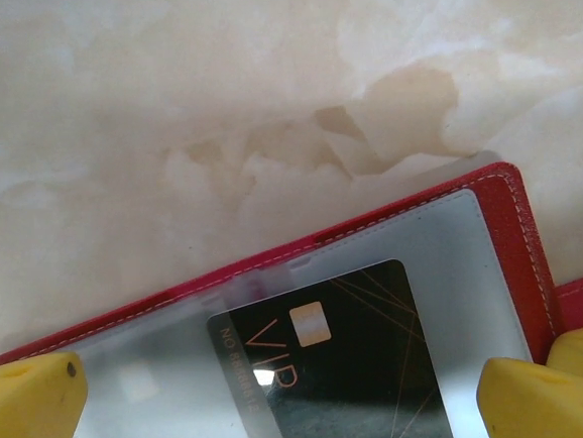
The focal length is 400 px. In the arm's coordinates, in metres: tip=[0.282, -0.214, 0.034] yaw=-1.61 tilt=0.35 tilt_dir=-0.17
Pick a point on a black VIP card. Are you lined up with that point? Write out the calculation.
Black VIP card: pixel (351, 374)
Where the gripper would land: (279, 351)
Error right in the image: about 0.020 m
Error up in the image: about -0.006 m
Image right, in the arm's axes = (cos(yaw), sin(yaw)) = (cos(-1.61), sin(-1.61)) = (-0.039, -0.999)
Image up, in the arm's axes = (-sin(yaw), cos(yaw)) = (0.999, -0.039)
Move = error right * image right + error up * image up = 0.020 * (-0.039, -0.999) + (-0.006) * (0.999, -0.039) = (-0.007, -0.020) m
Goal = tip + move = (0.282, -0.214) + (-0.007, -0.020) = (0.275, -0.234) m
Length of the move = sqrt((-0.007)^2 + (-0.020)^2) = 0.021 m
Lined up (within 0.02 m)? 0.021 >= 0.02, so no
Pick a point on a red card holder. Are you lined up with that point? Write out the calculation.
Red card holder: pixel (509, 249)
Where the gripper would land: (279, 351)
Error right in the image: about 0.064 m
Error up in the image: about 0.029 m
Image right, in the arm's axes = (cos(yaw), sin(yaw)) = (cos(-1.61), sin(-1.61)) = (-0.039, -0.999)
Image up, in the arm's axes = (-sin(yaw), cos(yaw)) = (0.999, -0.039)
Move = error right * image right + error up * image up = 0.064 * (-0.039, -0.999) + 0.029 * (0.999, -0.039) = (0.026, -0.065) m
Goal = tip + move = (0.282, -0.214) + (0.026, -0.065) = (0.308, -0.279) m
Length of the move = sqrt(0.026^2 + (-0.065)^2) = 0.070 m
Lined up (within 0.02 m)? 0.070 >= 0.02, so no
